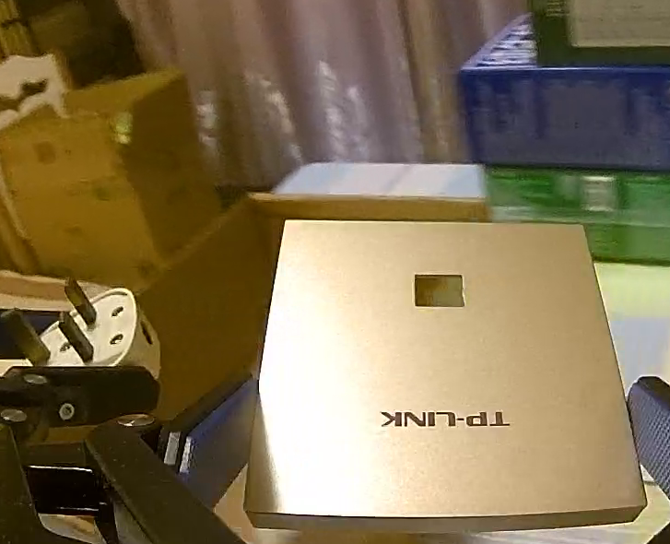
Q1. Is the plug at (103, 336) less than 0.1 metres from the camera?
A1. no

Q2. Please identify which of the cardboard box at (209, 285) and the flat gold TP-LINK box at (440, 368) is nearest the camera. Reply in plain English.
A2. The flat gold TP-LINK box is nearer.

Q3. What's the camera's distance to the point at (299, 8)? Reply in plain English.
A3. Roughly 1.735 metres from the viewpoint.

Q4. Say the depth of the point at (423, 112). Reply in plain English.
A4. Estimated at 1.700 metres.

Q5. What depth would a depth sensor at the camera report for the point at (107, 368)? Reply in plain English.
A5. About 0.207 metres from the camera.

